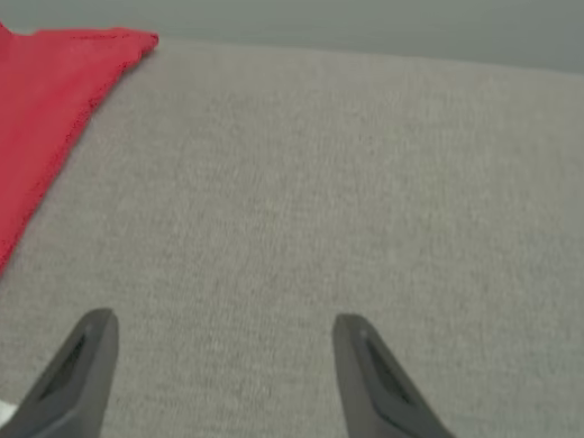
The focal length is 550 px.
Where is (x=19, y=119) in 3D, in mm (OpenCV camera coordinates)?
(-155, -58, 301)

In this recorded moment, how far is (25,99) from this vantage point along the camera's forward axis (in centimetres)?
31.9

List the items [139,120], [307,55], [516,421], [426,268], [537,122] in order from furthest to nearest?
[307,55] > [537,122] > [139,120] > [426,268] > [516,421]

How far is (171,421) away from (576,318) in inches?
6.75

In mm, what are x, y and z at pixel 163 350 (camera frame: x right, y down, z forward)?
(-49, 51, 204)

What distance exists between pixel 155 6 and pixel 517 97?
1.322 ft

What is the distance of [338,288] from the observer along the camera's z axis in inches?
9.32

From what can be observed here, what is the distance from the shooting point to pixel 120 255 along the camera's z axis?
0.235m

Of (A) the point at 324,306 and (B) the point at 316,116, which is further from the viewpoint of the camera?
(B) the point at 316,116

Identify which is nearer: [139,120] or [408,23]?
[139,120]

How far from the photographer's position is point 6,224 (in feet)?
0.778

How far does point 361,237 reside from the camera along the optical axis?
0.260m

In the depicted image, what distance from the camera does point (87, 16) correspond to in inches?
24.54

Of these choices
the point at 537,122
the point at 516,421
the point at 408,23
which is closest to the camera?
the point at 516,421

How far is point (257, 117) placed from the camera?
12.84 inches

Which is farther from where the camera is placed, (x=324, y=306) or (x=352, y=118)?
(x=352, y=118)

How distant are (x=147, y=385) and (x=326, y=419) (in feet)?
0.216

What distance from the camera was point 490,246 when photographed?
0.877ft

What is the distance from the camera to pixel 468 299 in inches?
9.53

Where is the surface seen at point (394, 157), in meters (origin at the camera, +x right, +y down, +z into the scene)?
(0.053, -0.032, 0.309)

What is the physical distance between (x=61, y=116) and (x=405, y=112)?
0.201 m

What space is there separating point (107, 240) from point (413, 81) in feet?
0.775

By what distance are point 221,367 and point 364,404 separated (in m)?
0.124
